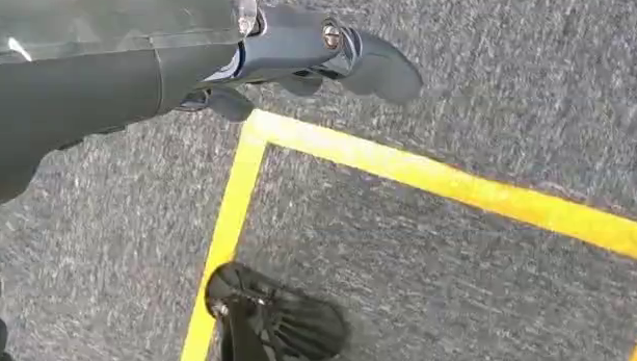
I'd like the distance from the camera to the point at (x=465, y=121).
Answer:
47.6 cm from the camera.
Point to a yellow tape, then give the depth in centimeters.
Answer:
(x=446, y=188), 48.7 cm
